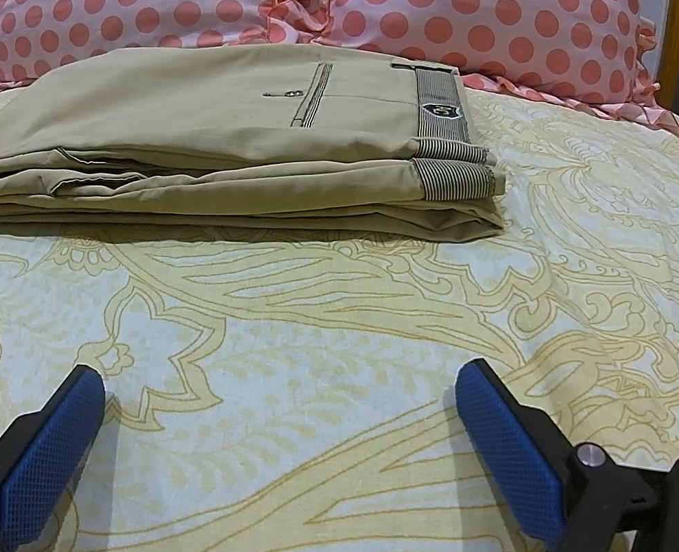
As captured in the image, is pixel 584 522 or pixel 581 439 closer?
pixel 584 522

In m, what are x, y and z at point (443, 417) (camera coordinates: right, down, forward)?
(0.030, 0.040, 0.112)

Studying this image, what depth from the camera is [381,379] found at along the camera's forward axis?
121 mm

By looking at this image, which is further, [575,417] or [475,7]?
[475,7]

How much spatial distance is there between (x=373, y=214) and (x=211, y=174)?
0.07 m

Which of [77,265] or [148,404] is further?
[77,265]

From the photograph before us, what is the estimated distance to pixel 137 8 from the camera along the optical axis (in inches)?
13.42

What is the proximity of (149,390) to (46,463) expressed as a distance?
45 mm

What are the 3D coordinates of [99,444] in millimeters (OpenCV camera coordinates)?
(-63, 47, 94)

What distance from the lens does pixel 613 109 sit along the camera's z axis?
1.238 ft

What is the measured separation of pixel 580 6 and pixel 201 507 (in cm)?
50.2

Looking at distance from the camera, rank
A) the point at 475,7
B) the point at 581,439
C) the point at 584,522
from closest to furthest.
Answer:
the point at 584,522
the point at 581,439
the point at 475,7

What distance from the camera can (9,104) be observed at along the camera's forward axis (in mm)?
223

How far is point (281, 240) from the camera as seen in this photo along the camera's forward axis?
166 millimetres

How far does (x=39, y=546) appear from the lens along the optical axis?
0.07 meters

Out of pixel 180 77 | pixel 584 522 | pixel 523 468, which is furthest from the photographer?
pixel 180 77

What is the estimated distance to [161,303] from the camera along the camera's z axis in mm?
135

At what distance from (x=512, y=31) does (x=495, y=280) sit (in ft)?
1.08

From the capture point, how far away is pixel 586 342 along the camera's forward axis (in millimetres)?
134

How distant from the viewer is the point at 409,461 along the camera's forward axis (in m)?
0.10

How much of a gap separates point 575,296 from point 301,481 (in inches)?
4.93

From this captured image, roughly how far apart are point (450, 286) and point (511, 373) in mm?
41

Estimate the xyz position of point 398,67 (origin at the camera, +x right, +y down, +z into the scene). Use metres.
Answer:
(0.049, -0.157, 0.293)
